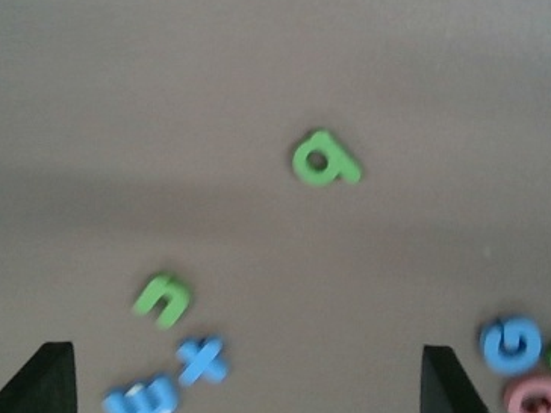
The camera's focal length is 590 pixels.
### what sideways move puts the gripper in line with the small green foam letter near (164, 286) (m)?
Estimate: 0.052 m to the left.

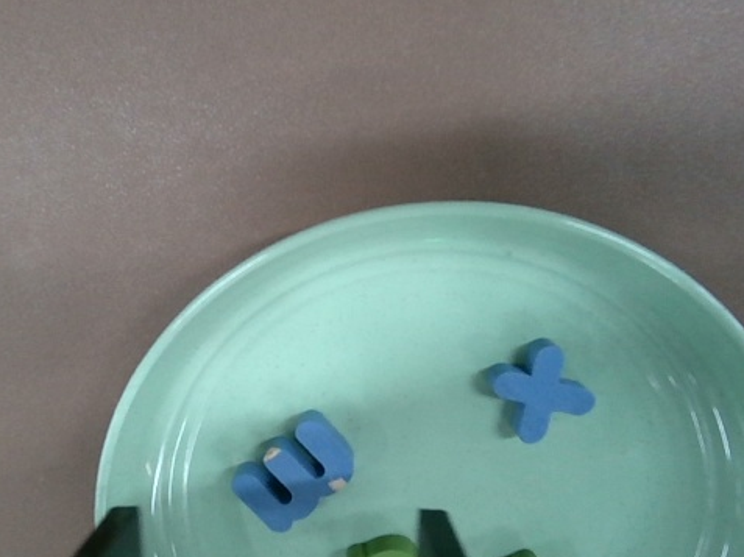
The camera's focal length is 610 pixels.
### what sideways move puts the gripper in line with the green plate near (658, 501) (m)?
Estimate: 0.117 m to the right.

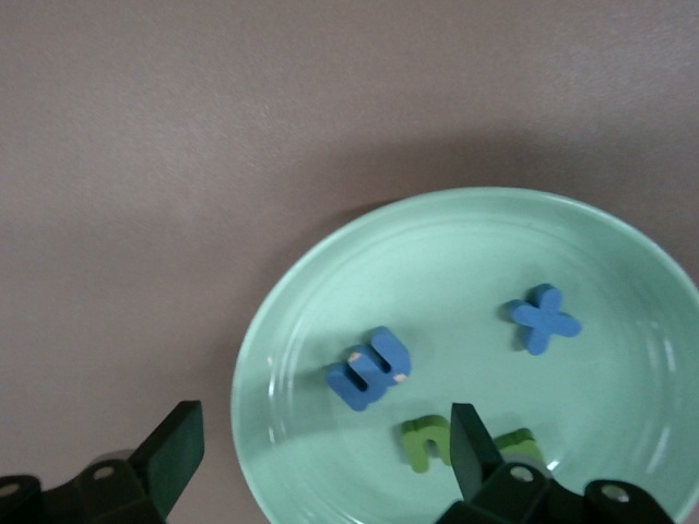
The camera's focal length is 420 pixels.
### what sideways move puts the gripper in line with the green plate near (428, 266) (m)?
Estimate: 0.043 m to the right.

